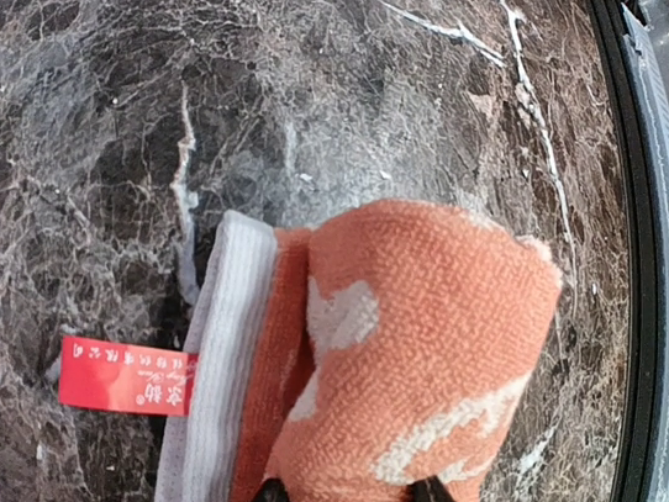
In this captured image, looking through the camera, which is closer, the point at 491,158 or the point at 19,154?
the point at 19,154

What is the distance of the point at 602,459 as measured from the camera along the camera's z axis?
0.172 meters

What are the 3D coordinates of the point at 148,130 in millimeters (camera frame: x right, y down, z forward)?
(-54, -35, 112)

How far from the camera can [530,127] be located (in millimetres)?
185

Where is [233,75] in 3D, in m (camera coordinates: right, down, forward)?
(-0.032, -0.056, 0.126)

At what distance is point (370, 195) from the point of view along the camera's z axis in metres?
0.139

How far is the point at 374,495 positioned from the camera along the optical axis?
7.3 centimetres

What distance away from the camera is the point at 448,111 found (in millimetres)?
162

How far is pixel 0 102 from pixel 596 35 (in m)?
0.364

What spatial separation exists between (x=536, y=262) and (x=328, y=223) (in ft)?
0.151

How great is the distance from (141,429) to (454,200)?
5.11 inches

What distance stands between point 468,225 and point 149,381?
3.01 inches

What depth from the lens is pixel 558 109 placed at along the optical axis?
0.201 meters

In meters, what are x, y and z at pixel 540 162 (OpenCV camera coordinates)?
(0.097, -0.043, 0.183)

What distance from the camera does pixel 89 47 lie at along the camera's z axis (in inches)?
4.23

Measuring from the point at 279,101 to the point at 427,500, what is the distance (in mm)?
119

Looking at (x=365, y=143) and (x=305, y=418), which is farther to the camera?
(x=365, y=143)

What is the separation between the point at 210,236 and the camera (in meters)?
0.114

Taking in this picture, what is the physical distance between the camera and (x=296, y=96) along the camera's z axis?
13.4cm

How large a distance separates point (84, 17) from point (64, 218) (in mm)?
69

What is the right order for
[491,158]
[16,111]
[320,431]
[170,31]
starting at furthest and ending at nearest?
1. [491,158]
2. [170,31]
3. [16,111]
4. [320,431]

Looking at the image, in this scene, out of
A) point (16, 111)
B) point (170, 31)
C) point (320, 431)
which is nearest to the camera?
point (320, 431)

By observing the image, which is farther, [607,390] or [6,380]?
[607,390]
